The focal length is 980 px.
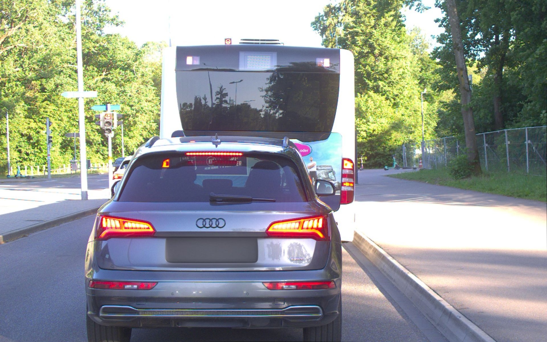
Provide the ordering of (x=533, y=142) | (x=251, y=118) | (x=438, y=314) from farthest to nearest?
(x=533, y=142), (x=251, y=118), (x=438, y=314)

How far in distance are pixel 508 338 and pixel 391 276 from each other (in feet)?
16.4

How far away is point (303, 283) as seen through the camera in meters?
6.55

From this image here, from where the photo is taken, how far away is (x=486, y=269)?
11137 mm

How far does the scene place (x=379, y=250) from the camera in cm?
1416

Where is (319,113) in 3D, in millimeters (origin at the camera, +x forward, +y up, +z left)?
(12290, 682, -607)

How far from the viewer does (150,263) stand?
259 inches

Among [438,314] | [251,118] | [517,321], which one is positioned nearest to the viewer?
[517,321]

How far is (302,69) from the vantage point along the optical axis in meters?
12.3

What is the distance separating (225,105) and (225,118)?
17 cm

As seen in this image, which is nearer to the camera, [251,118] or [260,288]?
[260,288]

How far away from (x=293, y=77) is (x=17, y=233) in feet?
23.9

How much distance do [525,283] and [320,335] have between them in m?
3.69

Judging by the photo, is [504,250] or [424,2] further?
[424,2]

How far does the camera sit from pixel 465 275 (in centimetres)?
1075

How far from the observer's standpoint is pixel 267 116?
12.3 meters

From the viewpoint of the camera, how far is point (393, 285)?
11.3m

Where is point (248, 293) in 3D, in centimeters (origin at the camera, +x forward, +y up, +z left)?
(652, -84, 15)

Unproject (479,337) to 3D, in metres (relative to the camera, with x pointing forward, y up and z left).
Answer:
(7.36, -1.27, -1.57)

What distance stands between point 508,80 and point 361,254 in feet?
129

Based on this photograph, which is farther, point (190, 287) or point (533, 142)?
point (533, 142)

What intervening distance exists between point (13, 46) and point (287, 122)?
64.5 meters

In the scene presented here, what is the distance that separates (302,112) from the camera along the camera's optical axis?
1233 cm
